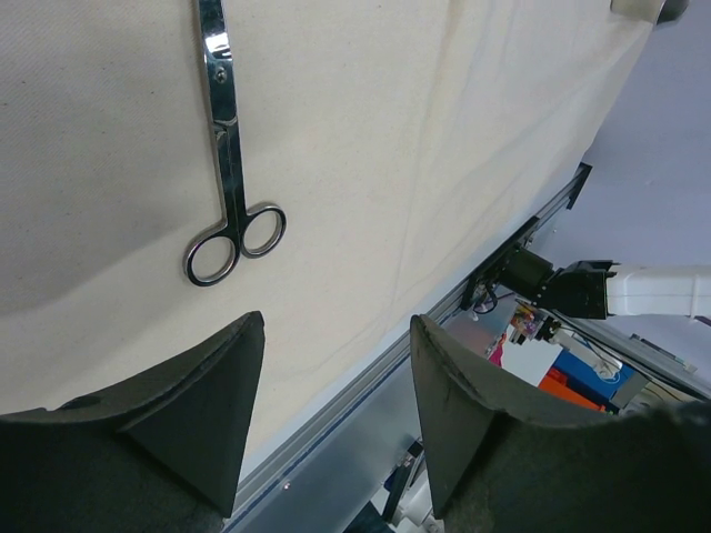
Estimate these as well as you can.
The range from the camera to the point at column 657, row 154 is 70.2 cm.
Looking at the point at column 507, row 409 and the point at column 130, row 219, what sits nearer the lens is the point at column 507, row 409.
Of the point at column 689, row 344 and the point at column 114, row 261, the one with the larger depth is the point at column 689, row 344.
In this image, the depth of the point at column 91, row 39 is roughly 11.1 cm.
